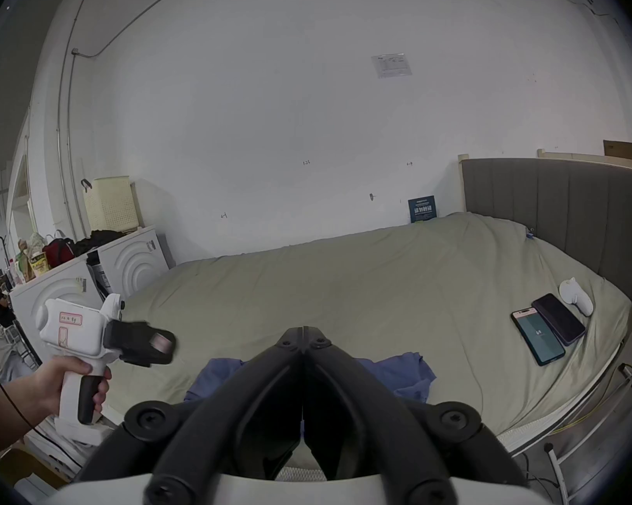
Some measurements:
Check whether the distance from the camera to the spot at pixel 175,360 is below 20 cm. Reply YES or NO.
NO
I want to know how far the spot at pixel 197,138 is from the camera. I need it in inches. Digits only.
48.9
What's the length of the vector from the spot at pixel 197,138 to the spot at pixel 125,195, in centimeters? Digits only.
79.8
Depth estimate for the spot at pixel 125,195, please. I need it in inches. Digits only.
50.6
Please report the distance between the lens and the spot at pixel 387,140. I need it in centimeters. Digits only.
114.8
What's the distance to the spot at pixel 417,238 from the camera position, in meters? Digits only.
0.930
